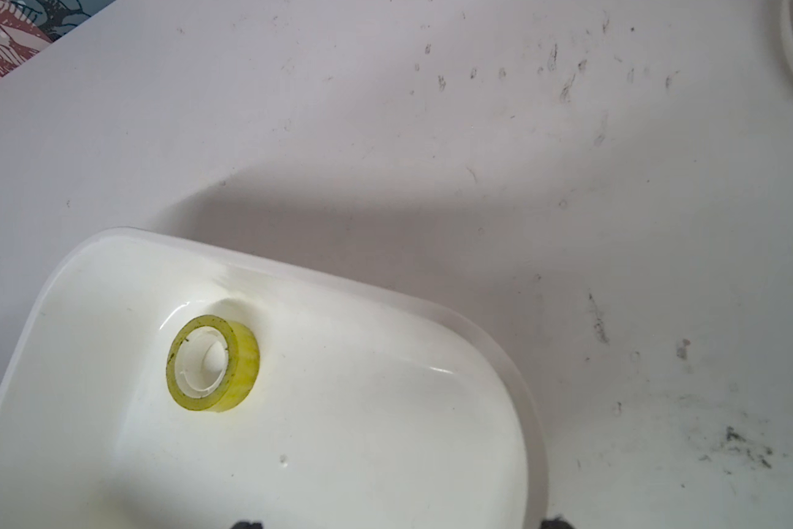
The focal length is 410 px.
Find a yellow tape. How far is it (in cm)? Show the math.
Location: (233, 388)
Edges: (168, 352), (255, 378)
Size in the image = √((255 - 168)² + (378 - 352)²) = 91 px
Actual size ≈ 5.2 cm
Depth = focal length · actual size / size in the image = 410 · 5.2 / 91 = 23.4 cm
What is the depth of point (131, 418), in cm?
25.1
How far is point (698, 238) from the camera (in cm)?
17.7
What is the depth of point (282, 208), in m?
0.252
